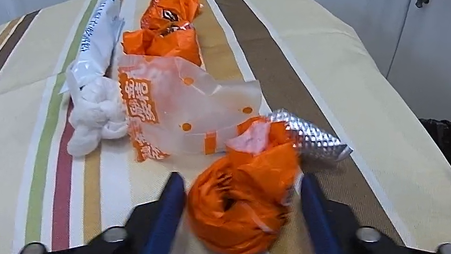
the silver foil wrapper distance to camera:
13.3 centimetres
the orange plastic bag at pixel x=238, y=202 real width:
3.7 centimetres
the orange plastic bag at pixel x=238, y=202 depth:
10.3 centimetres
